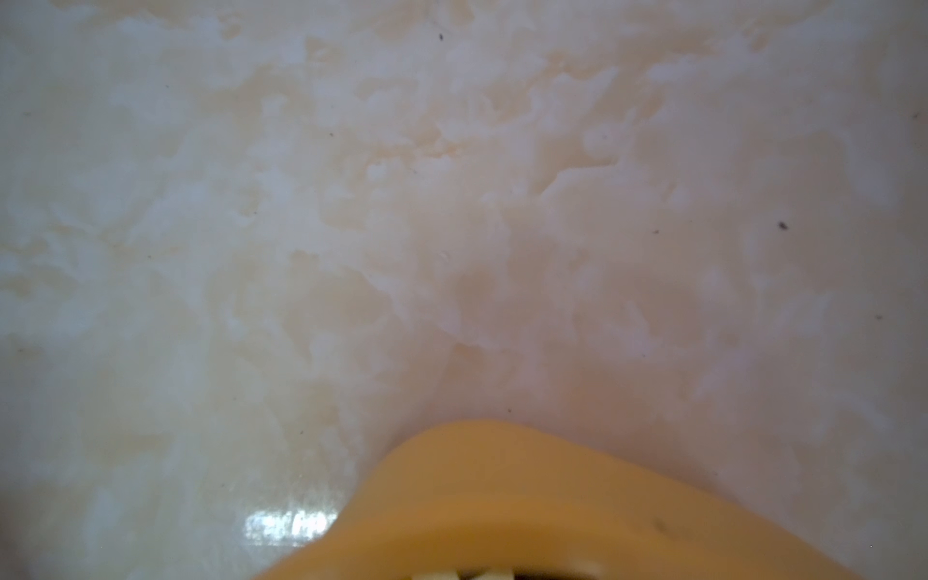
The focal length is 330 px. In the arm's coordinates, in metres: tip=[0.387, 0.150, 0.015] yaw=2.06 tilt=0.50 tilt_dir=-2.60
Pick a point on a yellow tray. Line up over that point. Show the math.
Yellow tray: at (558, 524)
Spot straight below the gripper: (458, 465)
Gap right in the picture ~ 0.022 m
Gap up in the picture ~ 0.004 m
Picture right, in the arm's axes = (cos(yaw), sin(yaw)) = (cos(2.06), sin(2.06)) = (-0.470, 0.883)
Picture up, in the arm's axes = (-sin(yaw), cos(yaw)) = (-0.883, -0.470)
Move = gap right * picture right + gap up * picture up = 0.022 * (-0.470, 0.883) + 0.004 * (-0.883, -0.470) = (-0.014, 0.018) m
Goal = tip + move = (0.387, 0.150) + (-0.014, 0.018) = (0.373, 0.168) m
Length of the move = sqrt((-0.014)**2 + 0.018**2) = 0.023 m
Lined up to begin with (within 0.02 m)? 0.023 >= 0.02, so no
